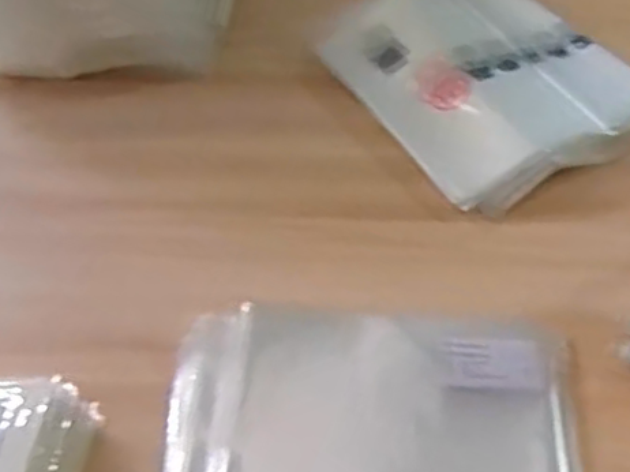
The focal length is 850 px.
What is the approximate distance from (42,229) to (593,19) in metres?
0.608

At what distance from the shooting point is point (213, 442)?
1.926 feet

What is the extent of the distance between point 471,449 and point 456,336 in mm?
88

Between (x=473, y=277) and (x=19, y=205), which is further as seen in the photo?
(x=19, y=205)

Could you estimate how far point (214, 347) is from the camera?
0.629 metres

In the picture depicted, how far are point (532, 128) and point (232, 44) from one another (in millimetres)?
366

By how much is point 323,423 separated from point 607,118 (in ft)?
1.260

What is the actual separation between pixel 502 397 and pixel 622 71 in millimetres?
372

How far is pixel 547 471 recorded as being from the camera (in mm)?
551

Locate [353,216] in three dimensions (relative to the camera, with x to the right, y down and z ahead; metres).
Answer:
(0.034, -0.018, 0.743)

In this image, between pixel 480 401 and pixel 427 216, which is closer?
pixel 480 401

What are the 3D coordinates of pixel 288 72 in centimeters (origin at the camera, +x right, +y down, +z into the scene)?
(-2.8, -17.7, 91.6)

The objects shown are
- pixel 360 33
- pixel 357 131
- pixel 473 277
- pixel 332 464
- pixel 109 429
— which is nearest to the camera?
pixel 332 464

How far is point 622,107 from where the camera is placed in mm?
754

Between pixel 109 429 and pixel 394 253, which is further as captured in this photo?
pixel 394 253

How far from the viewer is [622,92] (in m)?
0.767

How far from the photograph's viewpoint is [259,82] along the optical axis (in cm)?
90.8

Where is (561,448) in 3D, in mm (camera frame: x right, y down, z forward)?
(162, 139, 561)

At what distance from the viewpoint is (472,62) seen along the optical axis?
2.696ft

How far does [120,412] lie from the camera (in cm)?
63.1

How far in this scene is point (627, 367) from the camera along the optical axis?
0.601 meters

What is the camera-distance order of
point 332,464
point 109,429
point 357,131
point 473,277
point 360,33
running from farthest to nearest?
point 360,33
point 357,131
point 473,277
point 109,429
point 332,464

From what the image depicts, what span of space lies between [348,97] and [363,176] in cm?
12.2
